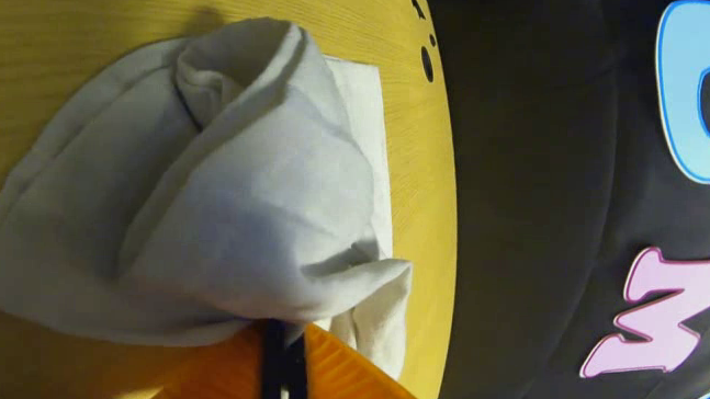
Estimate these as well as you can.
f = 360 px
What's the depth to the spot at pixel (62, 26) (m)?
0.061 m
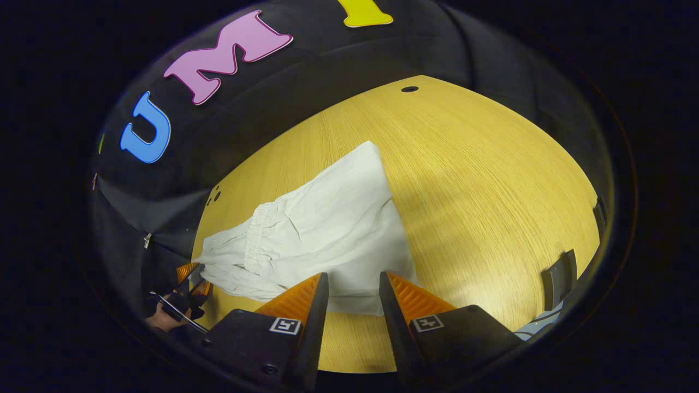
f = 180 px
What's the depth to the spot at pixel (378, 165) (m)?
0.250 m
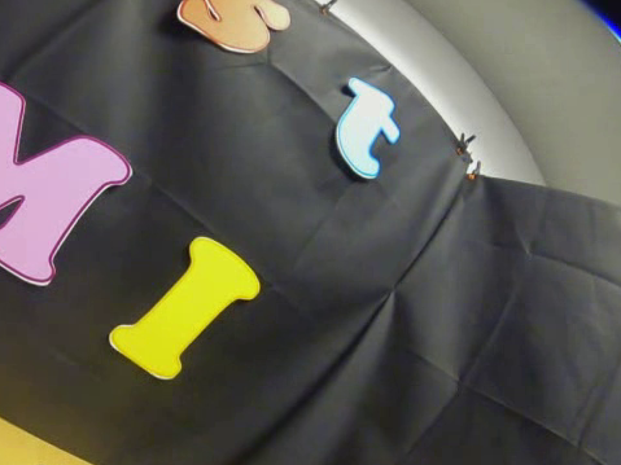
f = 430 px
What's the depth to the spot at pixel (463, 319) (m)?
1.002 m
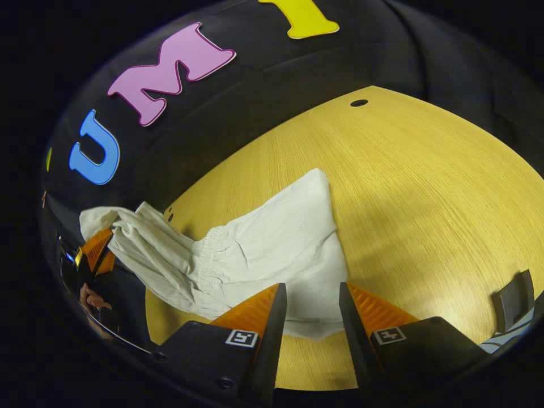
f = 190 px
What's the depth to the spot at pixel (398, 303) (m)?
0.119 m
